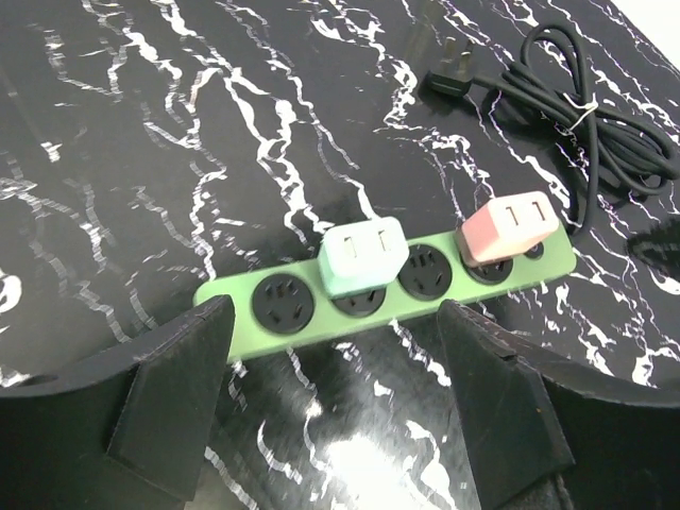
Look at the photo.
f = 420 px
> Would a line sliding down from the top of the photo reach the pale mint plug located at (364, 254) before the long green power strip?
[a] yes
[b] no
[a] yes
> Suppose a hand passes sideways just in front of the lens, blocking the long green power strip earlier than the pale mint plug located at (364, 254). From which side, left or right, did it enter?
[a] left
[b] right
[a] left
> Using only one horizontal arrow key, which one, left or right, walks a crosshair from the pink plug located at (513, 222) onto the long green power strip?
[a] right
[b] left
[b] left
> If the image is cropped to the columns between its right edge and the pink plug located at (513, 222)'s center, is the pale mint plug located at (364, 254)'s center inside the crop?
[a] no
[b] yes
[a] no
